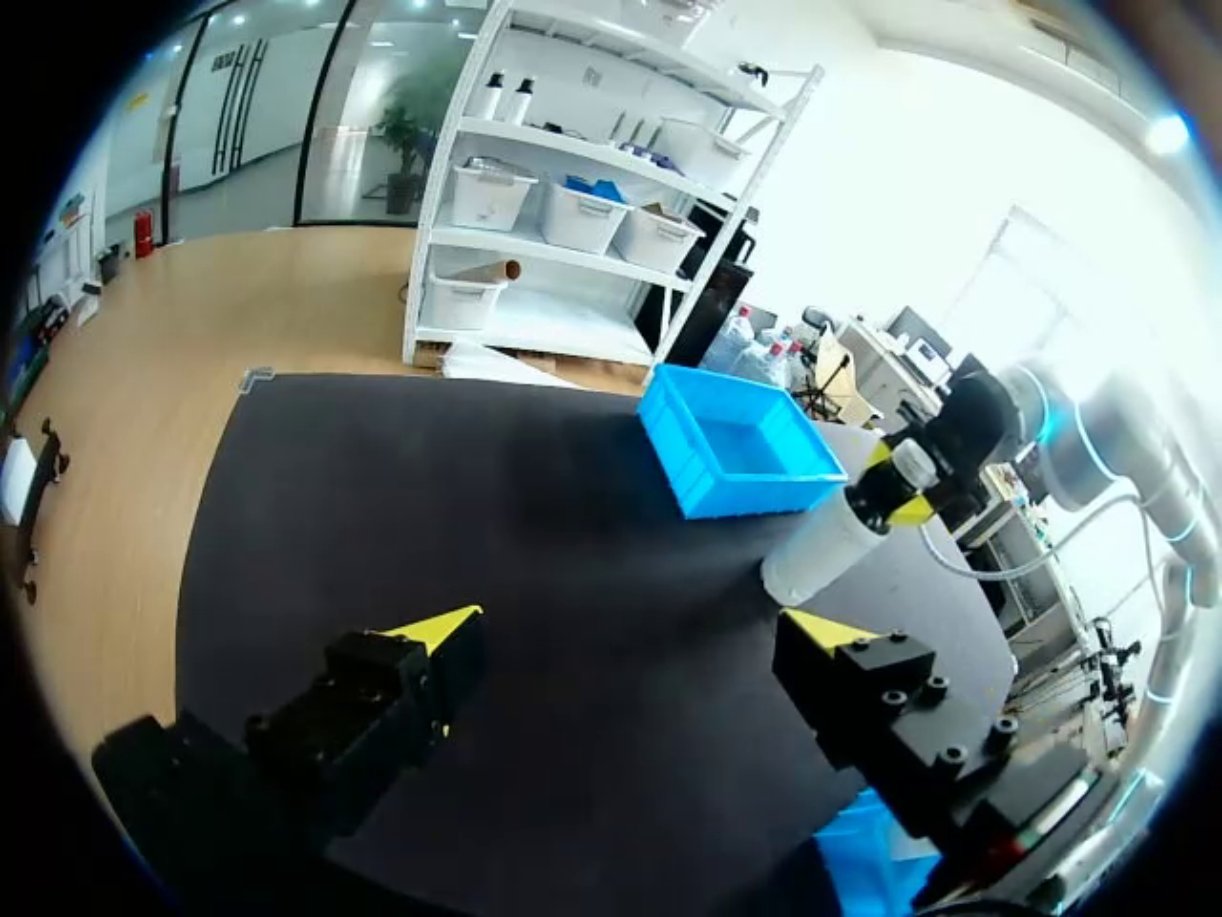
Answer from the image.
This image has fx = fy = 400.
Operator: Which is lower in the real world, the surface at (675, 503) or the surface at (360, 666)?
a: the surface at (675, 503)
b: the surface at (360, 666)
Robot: a
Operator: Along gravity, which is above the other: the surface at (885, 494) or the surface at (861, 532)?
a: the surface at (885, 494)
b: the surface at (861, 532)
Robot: a
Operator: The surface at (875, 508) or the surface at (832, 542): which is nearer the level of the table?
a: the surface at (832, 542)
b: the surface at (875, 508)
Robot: a
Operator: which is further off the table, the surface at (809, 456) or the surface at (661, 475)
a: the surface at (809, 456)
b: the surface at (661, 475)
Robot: a
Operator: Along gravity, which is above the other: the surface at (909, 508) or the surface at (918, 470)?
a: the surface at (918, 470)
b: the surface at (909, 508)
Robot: a
